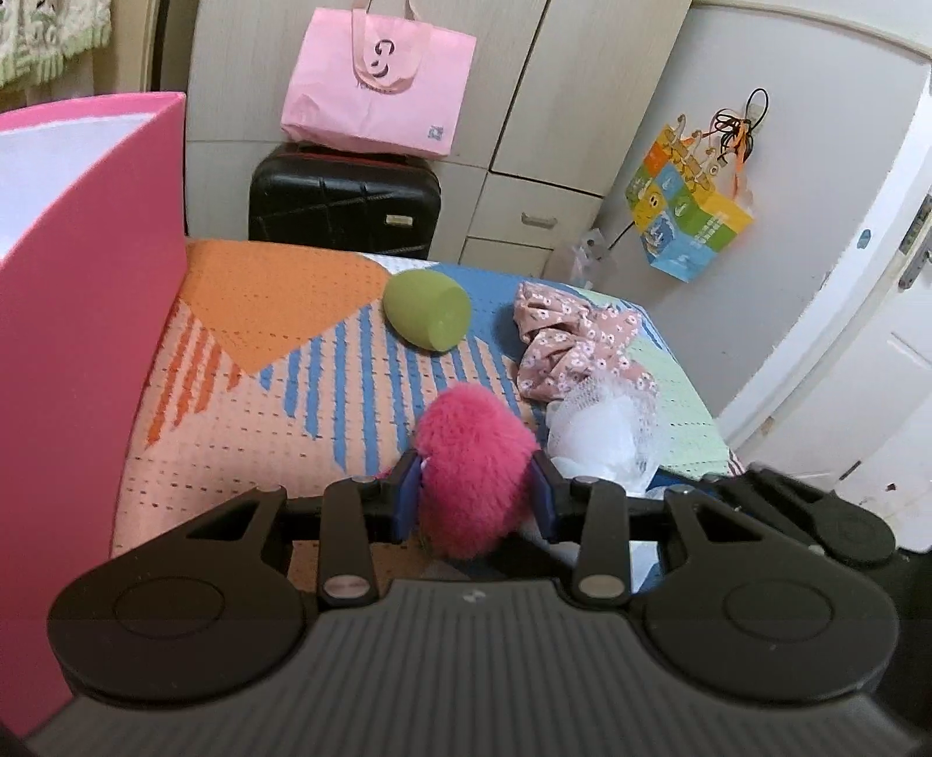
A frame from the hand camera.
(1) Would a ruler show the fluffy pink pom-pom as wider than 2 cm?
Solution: Yes
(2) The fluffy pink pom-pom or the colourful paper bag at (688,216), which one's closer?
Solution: The fluffy pink pom-pom
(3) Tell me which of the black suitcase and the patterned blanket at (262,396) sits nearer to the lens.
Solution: The patterned blanket
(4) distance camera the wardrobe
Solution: 87.8 cm
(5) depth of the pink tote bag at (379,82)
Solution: 64.3 cm
